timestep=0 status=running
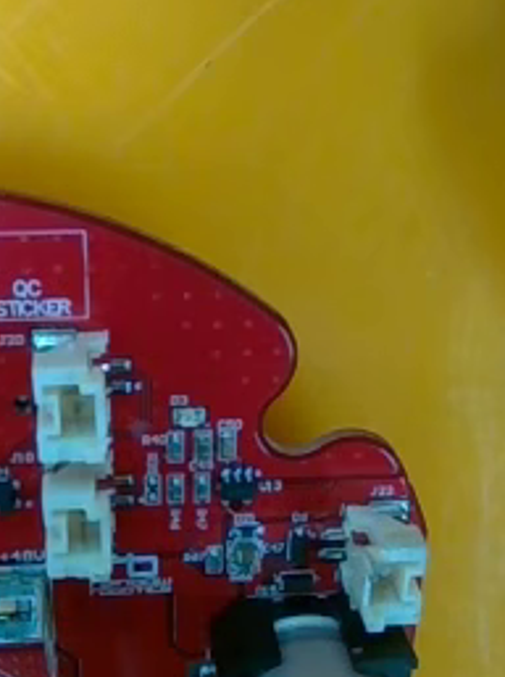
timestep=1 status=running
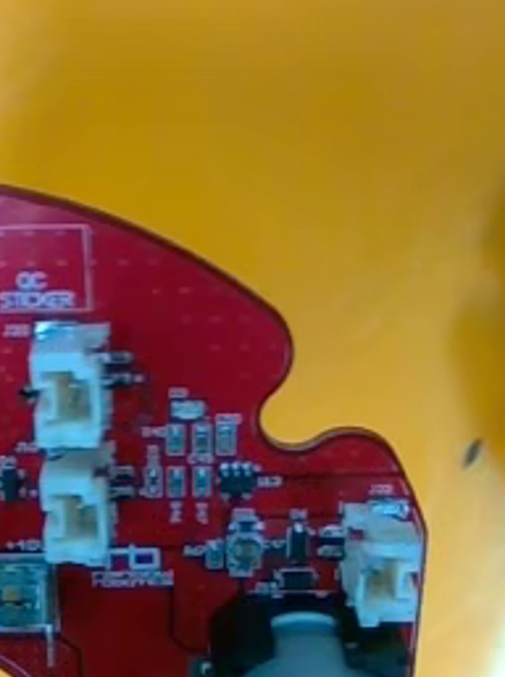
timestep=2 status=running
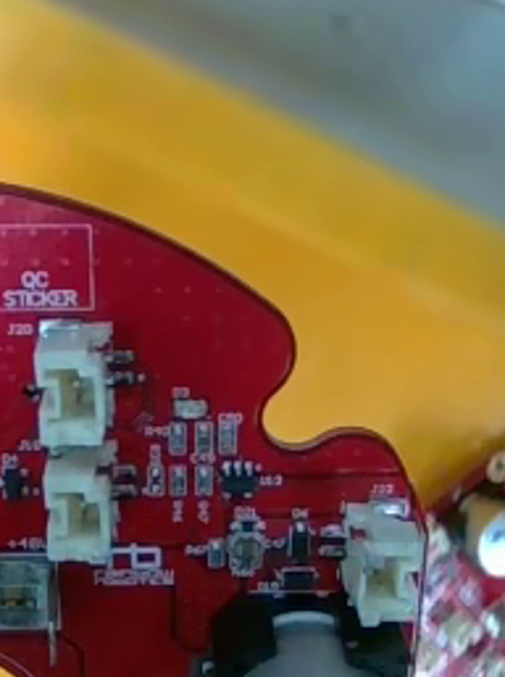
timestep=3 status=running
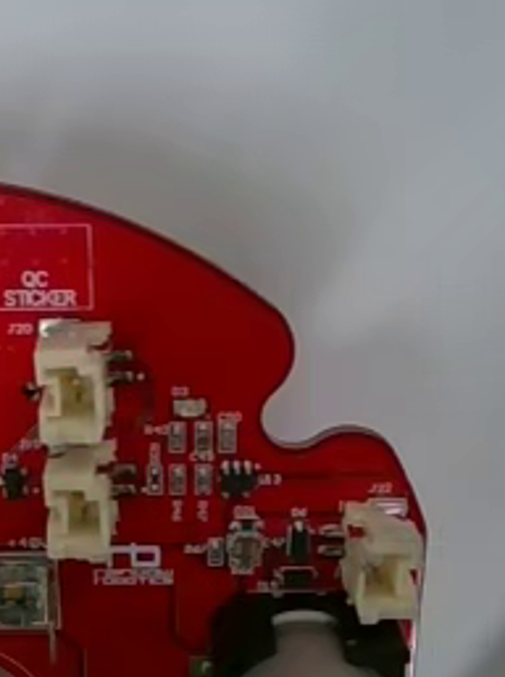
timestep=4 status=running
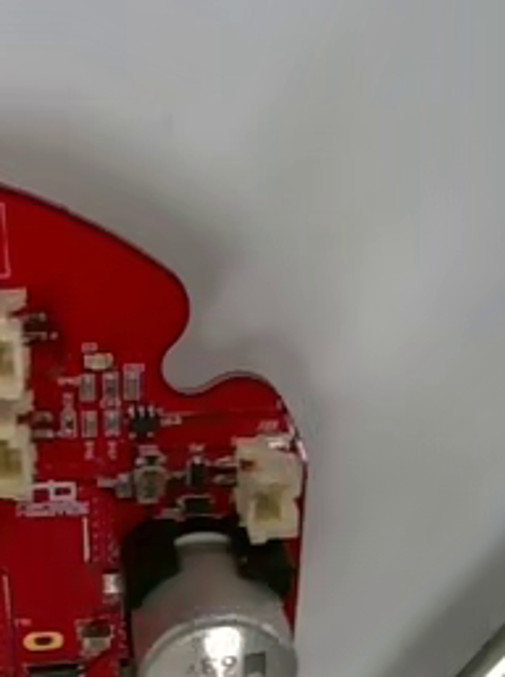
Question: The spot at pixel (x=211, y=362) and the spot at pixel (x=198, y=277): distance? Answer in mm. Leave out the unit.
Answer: 10

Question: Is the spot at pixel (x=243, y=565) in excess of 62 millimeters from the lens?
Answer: Yes

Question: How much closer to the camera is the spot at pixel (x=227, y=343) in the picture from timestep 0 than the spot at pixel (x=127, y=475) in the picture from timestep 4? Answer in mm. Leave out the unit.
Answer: 24

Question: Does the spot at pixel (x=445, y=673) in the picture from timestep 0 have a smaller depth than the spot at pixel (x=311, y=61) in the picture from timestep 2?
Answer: Yes

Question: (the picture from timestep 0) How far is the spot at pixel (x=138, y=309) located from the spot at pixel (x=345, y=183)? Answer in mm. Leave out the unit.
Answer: 27

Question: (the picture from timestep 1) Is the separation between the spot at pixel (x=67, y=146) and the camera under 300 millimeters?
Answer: Yes

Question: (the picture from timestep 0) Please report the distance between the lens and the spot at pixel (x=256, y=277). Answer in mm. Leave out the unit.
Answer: 97

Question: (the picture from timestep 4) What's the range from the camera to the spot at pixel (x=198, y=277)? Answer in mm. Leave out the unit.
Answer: 114

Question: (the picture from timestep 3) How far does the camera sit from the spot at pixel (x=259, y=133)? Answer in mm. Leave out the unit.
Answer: 110

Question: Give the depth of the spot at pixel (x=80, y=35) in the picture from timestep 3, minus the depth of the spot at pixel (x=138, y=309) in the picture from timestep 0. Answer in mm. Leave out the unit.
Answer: 24

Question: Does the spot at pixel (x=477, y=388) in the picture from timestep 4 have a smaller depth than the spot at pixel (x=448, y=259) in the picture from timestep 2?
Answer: Yes

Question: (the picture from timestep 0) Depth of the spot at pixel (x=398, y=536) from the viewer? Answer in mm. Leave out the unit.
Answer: 87

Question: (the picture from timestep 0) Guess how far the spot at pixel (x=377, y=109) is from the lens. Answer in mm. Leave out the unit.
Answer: 96

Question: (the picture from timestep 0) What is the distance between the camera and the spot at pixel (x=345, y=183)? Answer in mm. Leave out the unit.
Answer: 97

